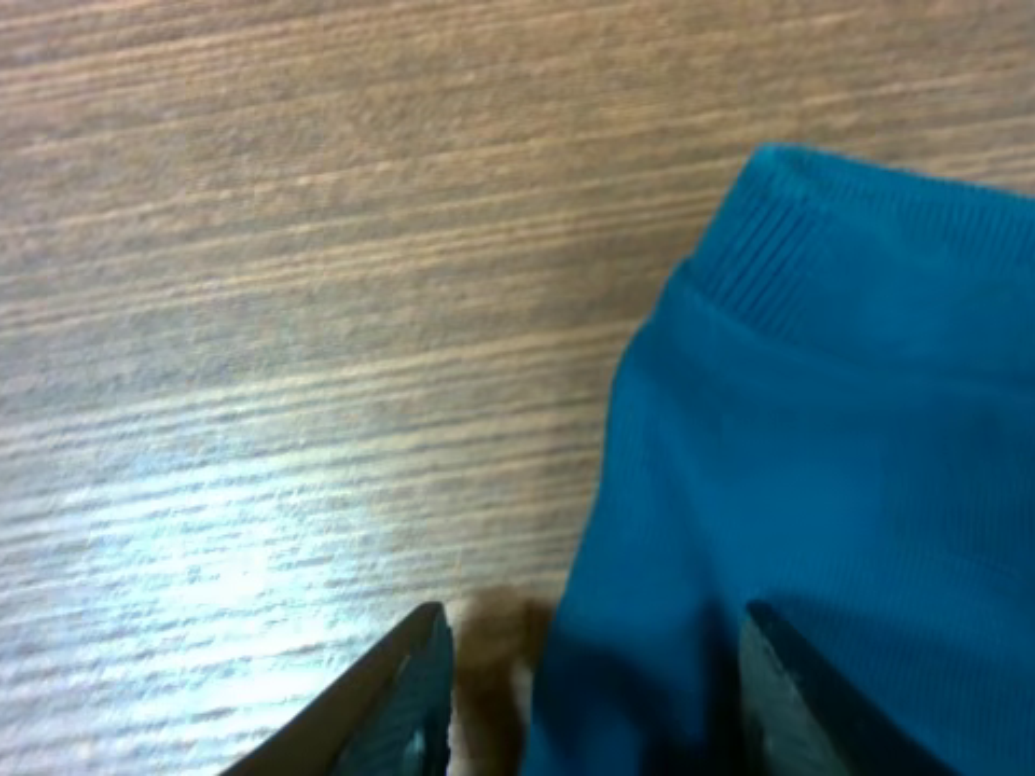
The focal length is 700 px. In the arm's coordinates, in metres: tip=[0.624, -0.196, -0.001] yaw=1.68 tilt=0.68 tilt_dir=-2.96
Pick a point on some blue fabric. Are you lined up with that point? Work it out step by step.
Blue fabric: pixel (947, 449)
Going straight down, the gripper lands at: (593, 635)
Gap right in the picture ≈ 0.051 m
Gap up in the picture ≈ 0.026 m
Picture right, in the arm's axes = (cos(yaw), sin(yaw)) = (cos(1.68), sin(1.68)) = (-0.109, 0.994)
Picture up, in the arm's axes = (-sin(yaw), cos(yaw)) = (-0.994, -0.109)
Move = gap right · picture right + gap up · picture up = 0.051 · (-0.109, 0.994) + 0.026 · (-0.994, -0.109) = (-0.031, 0.048) m
Goal = tip + move = (0.624, -0.196) + (-0.031, 0.048) = (0.593, -0.148) m
Distance to move = √((-0.031)² + 0.048²) = 0.057 m
Lined up (within 0.02 m)? 0.057 ≥ 0.02, so no
